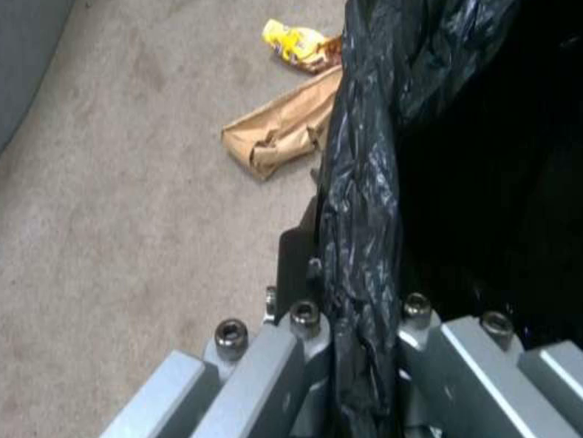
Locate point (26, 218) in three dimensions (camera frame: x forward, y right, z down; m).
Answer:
(0.532, -0.395, 0.000)

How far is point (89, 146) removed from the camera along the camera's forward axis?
22.96 inches

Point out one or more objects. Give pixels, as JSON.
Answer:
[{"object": "liner", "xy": [365, 202]}]

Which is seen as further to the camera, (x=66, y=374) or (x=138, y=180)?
(x=138, y=180)

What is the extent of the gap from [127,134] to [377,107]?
1.848 ft

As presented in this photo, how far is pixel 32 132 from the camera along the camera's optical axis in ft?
2.002

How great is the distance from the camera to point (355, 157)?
11.5cm

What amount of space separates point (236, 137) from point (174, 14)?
333 mm

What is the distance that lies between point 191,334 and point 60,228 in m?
0.250

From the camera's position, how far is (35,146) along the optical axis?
0.594 m

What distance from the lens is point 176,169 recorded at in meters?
0.543

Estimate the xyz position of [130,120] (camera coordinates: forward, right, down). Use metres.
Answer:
(0.599, -0.267, -0.121)

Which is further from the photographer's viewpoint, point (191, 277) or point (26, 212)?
point (26, 212)

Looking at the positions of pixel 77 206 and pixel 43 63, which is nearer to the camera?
pixel 77 206

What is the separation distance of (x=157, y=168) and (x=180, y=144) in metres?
0.045

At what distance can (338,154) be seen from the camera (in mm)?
119

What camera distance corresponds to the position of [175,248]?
486mm

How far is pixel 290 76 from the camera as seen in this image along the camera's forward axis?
0.601m
